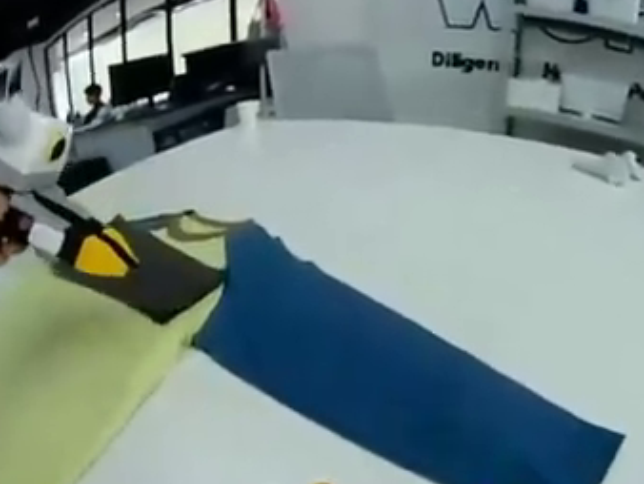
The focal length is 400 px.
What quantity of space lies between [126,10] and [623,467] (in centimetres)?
592.6

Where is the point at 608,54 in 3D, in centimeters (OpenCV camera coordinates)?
(163.7, -124.7, 181.4)

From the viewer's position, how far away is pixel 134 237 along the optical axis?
0.51 meters

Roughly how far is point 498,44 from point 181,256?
8.171 ft

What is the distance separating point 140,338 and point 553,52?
261.7cm

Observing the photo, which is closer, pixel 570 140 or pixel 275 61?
pixel 275 61

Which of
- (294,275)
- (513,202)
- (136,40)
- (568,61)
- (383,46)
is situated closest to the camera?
(294,275)

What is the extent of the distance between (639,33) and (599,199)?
4.989 ft

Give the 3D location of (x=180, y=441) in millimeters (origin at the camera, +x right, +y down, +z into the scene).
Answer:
(-96, 121, 225)

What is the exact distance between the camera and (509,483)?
171mm

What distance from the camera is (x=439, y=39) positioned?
7.772 ft

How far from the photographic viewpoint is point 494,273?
0.36m

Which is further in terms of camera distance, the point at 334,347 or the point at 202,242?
the point at 202,242

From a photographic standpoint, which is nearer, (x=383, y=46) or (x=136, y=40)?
(x=383, y=46)

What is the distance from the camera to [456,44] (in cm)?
233.2

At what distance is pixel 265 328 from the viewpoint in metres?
0.32

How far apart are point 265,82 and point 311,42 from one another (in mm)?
427

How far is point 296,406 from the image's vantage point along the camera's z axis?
0.798 ft

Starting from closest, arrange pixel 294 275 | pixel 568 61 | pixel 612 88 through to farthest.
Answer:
pixel 294 275 < pixel 612 88 < pixel 568 61

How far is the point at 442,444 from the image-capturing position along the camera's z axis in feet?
0.66

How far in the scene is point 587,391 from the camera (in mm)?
217

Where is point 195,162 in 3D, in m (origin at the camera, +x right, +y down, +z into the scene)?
(-0.286, -0.182, 0.866)

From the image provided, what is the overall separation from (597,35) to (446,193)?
2.26 m
